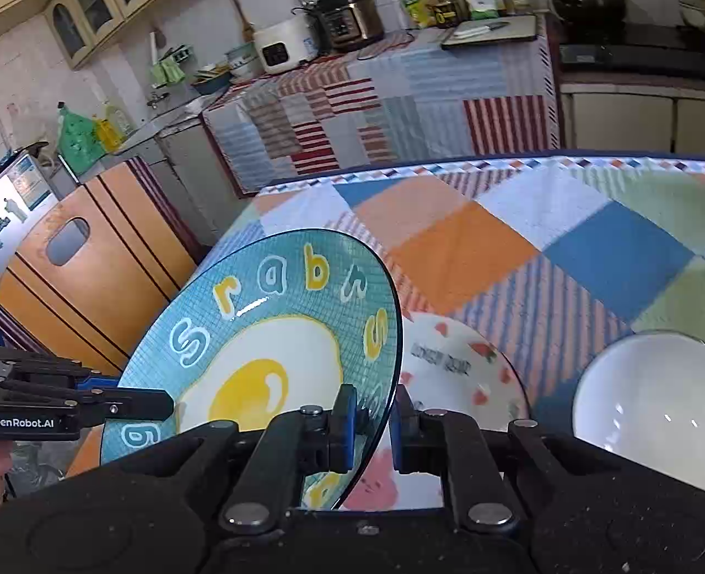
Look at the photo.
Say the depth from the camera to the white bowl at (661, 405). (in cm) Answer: About 19.7 cm.
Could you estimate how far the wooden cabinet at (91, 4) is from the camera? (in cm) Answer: About 143.2 cm.
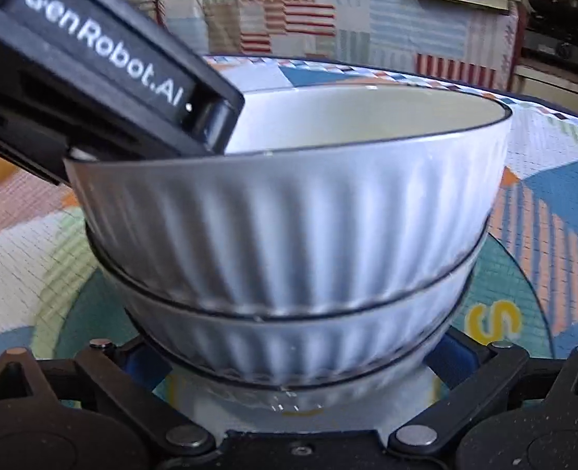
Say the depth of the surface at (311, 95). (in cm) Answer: About 14.4 cm.
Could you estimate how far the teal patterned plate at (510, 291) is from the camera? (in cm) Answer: About 15.6 cm.
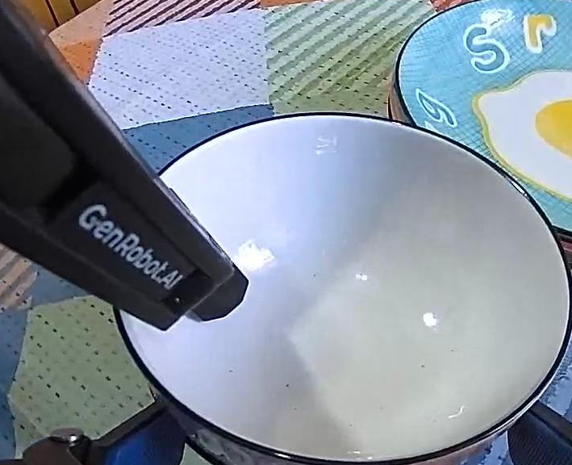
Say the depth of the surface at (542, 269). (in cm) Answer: About 13.8 cm.
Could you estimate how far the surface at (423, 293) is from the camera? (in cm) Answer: About 16.1 cm.
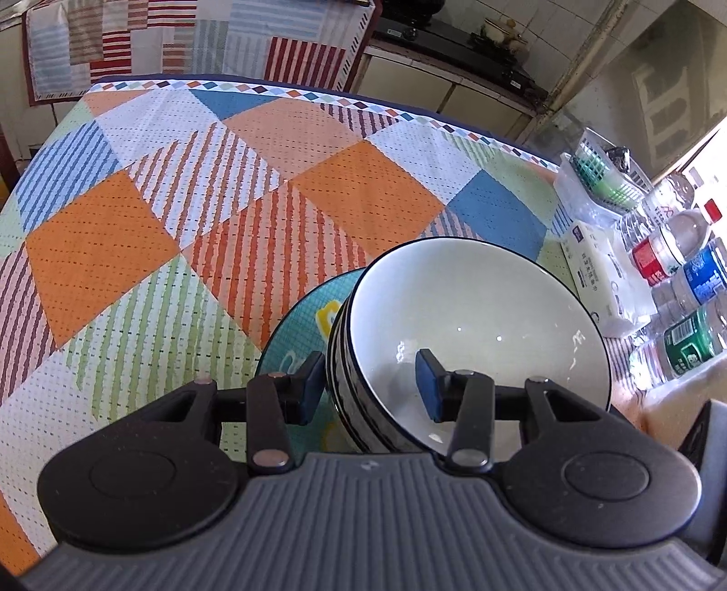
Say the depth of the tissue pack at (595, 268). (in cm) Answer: About 32.3 cm.
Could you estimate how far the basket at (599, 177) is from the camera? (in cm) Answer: About 37.5 cm.
